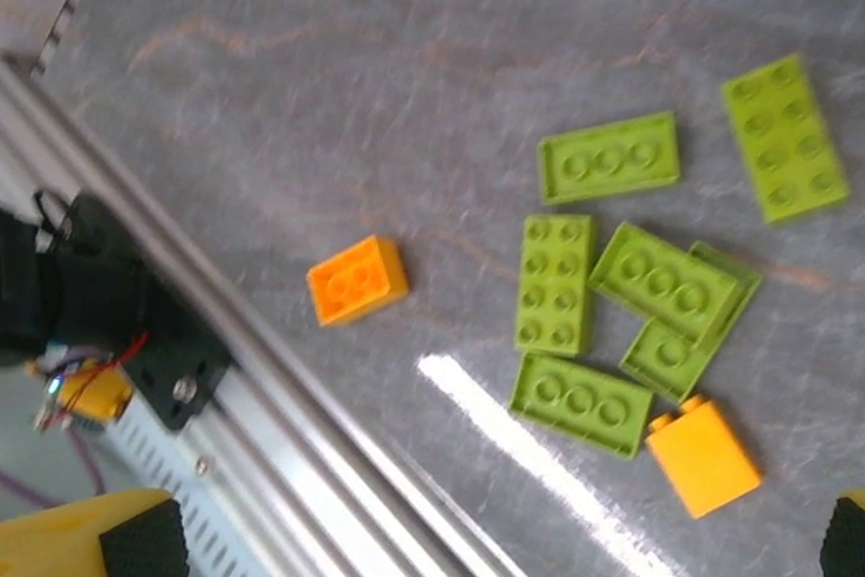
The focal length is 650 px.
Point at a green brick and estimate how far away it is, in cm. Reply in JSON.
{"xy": [590, 405], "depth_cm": 29.5}
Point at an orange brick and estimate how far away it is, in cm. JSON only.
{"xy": [363, 279], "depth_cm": 35.0}
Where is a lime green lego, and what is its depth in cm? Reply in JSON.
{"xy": [782, 138], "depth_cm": 26.5}
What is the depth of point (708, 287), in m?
0.27
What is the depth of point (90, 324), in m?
0.39
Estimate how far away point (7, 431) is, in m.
0.51
